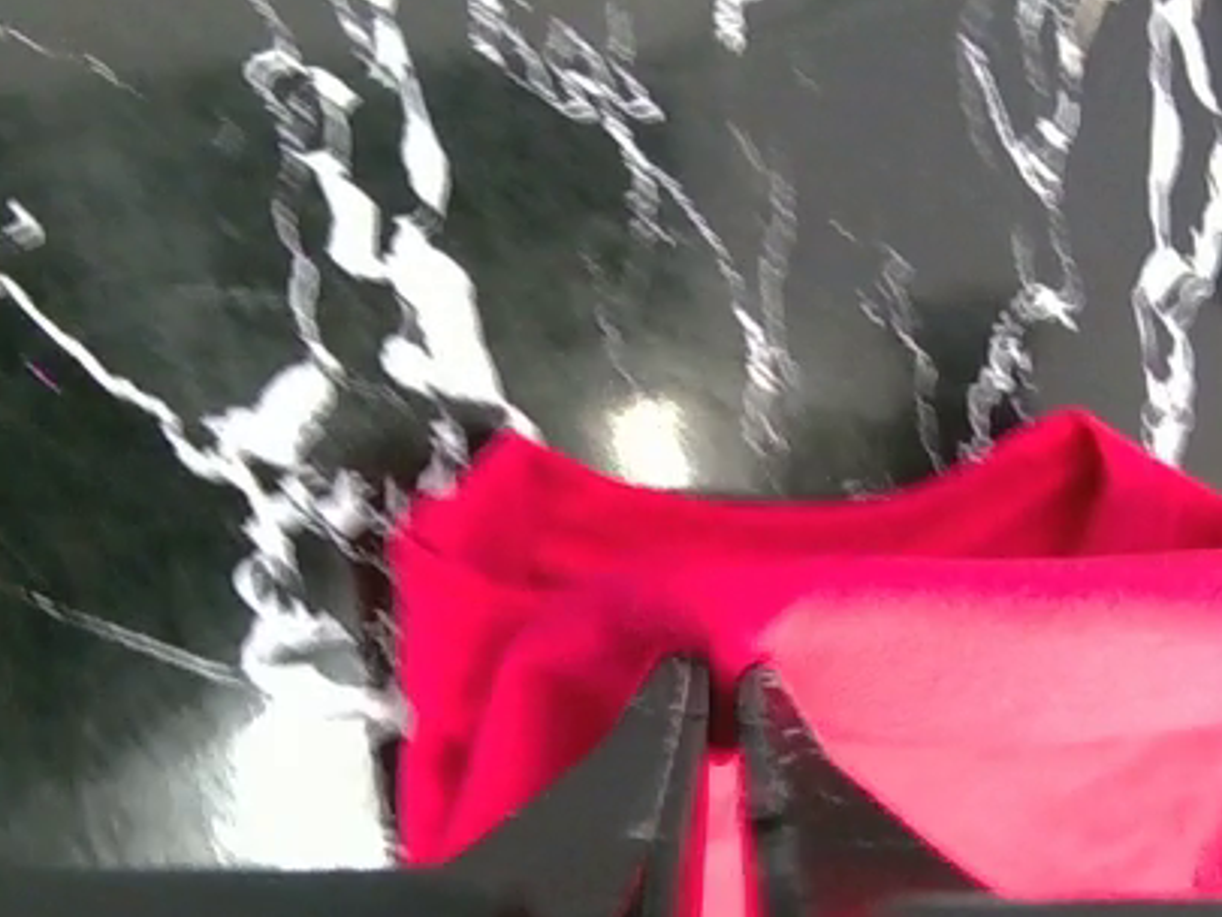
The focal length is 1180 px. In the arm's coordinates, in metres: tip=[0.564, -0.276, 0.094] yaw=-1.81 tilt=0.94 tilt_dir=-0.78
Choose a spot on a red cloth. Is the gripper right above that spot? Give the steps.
Red cloth: pixel (1045, 647)
Going straight down, the gripper lands at: (546, 628)
Gap right in the image ≈ 0.061 m
Gap up in the image ≈ -0.002 m
Image right, in the arm's axes = (cos(yaw), sin(yaw)) = (cos(-1.81), sin(-1.81)) = (-0.237, -0.972)
Image up, in the arm's axes = (-sin(yaw), cos(yaw)) = (0.972, -0.237)
Move = gap right · image right + gap up · image up = 0.061 · (-0.237, -0.972) + (-0.002) · (0.972, -0.237) = (-0.016, -0.059) m
New position = tip + move = (0.564, -0.276) + (-0.016, -0.059) = (0.548, -0.335) m
Length of the move = √((-0.016)² + (-0.059)²) = 0.061 m
Lined up (within 0.02 m)? 0.061 ≥ 0.02, so no
